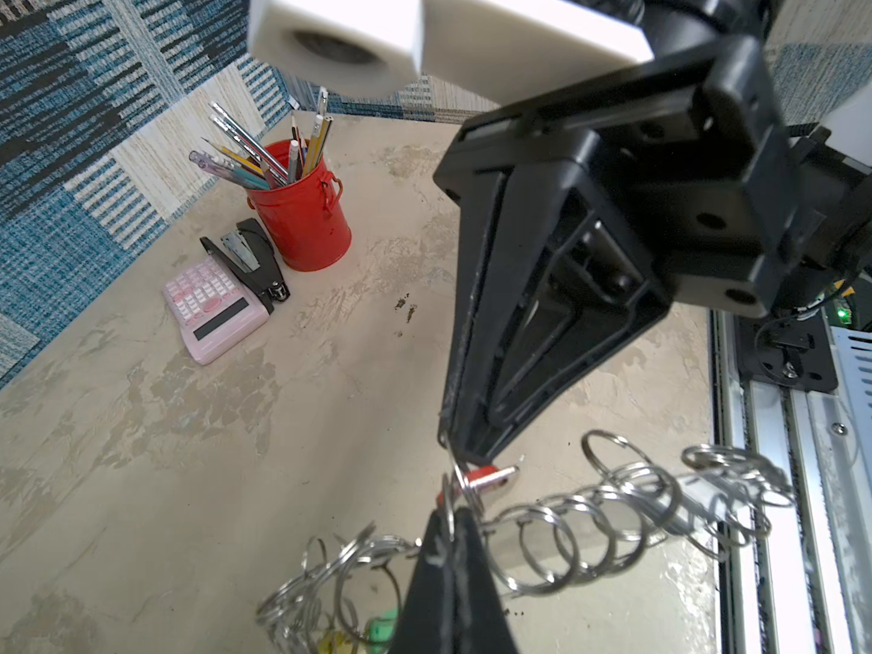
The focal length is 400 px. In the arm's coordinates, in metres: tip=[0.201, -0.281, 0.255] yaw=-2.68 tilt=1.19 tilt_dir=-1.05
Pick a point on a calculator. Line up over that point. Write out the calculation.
Calculator: at (217, 310)
Where the gripper would land: (497, 621)
Gap right in the picture ≈ -0.291 m
Gap up in the picture ≈ 0.266 m
Picture right, in the arm's axes = (cos(yaw), sin(yaw)) = (cos(-2.68), sin(-2.68)) = (-0.895, -0.445)
Picture up, in the arm's axes = (-sin(yaw), cos(yaw)) = (0.445, -0.895)
Move = gap right × picture right + gap up × picture up = -0.291 × (-0.895, -0.445) + 0.266 × (0.445, -0.895) = (0.379, -0.109) m
Goal = tip + move = (0.201, -0.281) + (0.379, -0.109) = (0.580, -0.390) m
Length of the move = √(0.379² + (-0.109)²) = 0.394 m
Lined up before the move (within 0.02 m)? 0.394 ≥ 0.02, so no
